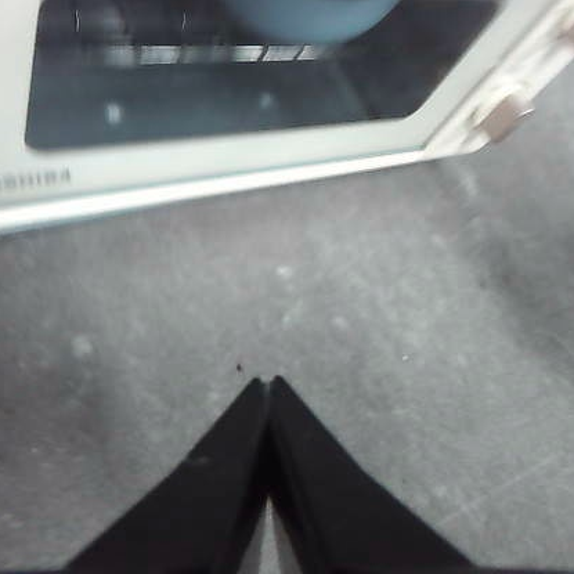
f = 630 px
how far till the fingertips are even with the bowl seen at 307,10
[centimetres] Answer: About 19.6 centimetres.
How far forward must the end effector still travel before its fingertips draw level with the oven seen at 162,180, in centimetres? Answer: About 20.6 centimetres.
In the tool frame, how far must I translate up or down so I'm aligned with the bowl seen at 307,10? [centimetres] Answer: 7.0 centimetres up.
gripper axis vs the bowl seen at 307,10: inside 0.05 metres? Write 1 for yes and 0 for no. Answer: 0
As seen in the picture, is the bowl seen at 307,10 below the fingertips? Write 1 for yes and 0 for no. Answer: 0.
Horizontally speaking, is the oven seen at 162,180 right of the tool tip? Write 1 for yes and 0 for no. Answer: 0
